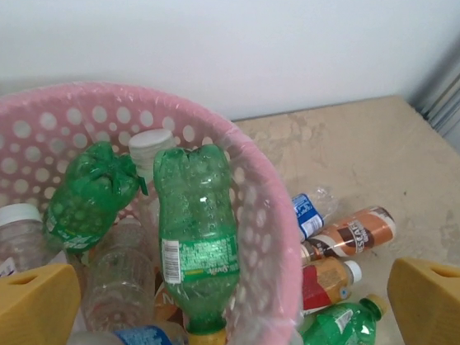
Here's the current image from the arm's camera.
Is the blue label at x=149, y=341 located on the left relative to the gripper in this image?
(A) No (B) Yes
B
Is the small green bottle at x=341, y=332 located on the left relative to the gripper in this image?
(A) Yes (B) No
B
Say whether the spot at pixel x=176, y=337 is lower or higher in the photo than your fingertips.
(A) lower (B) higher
A
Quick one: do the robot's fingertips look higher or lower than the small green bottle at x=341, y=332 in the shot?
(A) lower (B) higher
B
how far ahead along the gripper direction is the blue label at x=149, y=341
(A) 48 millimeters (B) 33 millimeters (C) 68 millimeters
C
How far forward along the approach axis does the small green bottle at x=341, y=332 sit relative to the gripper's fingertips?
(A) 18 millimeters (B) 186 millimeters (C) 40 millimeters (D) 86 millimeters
B
